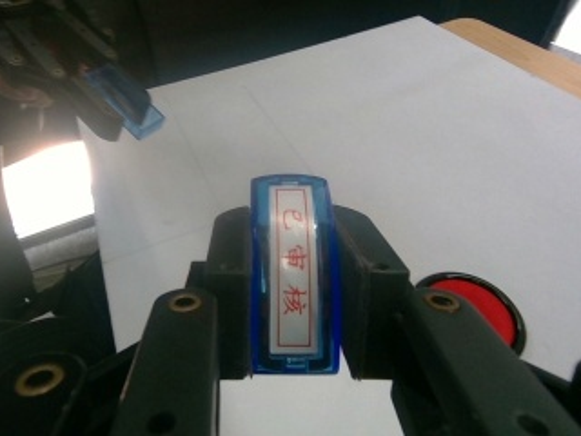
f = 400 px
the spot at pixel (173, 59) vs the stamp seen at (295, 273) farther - the spot at pixel (173, 59)
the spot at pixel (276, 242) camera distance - 0.091 meters
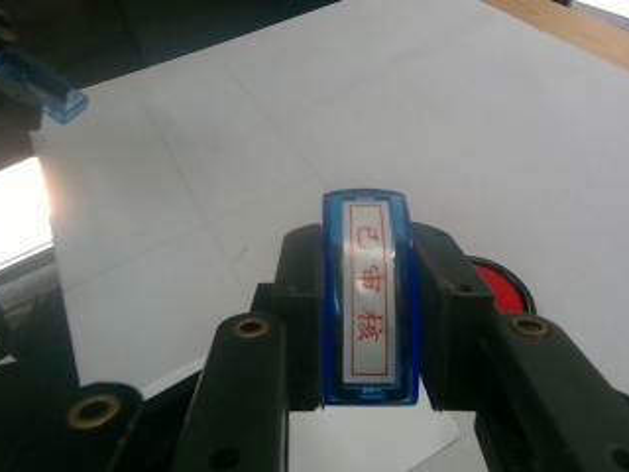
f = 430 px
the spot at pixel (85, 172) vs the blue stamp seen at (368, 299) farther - the spot at pixel (85, 172)
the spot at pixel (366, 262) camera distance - 0.090 meters
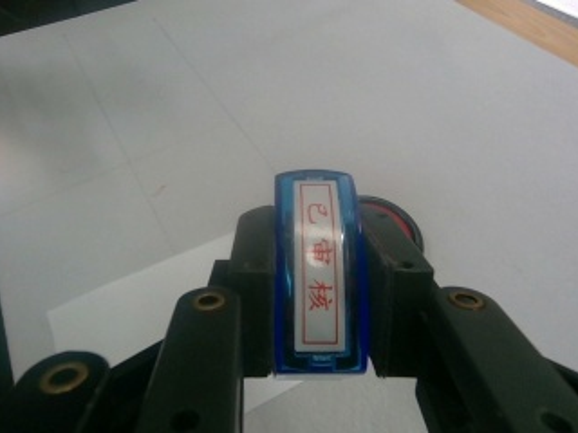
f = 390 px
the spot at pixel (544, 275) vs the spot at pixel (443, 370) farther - the spot at pixel (544, 275)
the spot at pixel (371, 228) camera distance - 0.091 meters
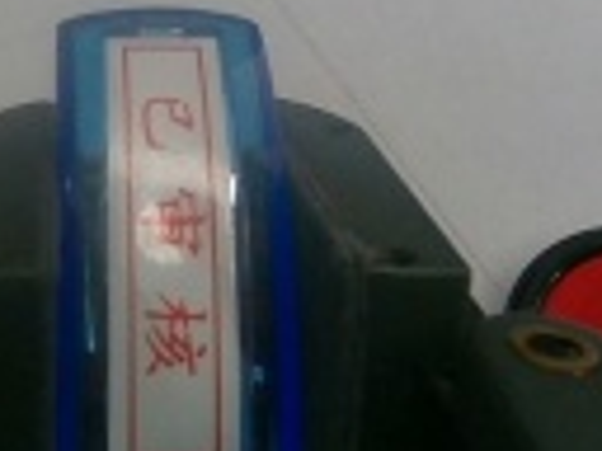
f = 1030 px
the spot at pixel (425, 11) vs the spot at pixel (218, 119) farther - the spot at pixel (425, 11)
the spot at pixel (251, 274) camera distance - 0.089 meters
